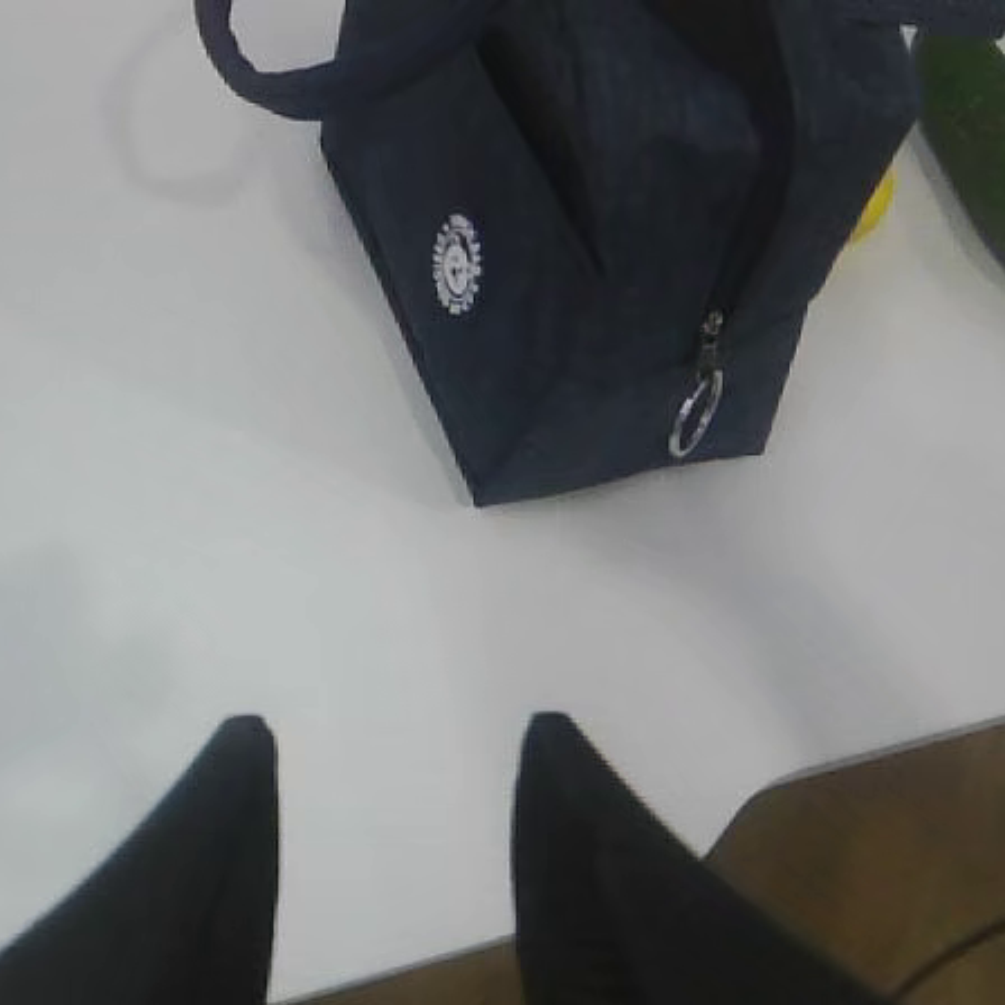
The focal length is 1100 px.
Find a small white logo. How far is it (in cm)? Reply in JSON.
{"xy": [458, 247], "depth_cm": 38.5}
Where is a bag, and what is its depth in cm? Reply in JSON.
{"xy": [604, 196], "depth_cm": 30.8}
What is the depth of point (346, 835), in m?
0.367
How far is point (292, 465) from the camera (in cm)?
43.5
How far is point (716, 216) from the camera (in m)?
0.318
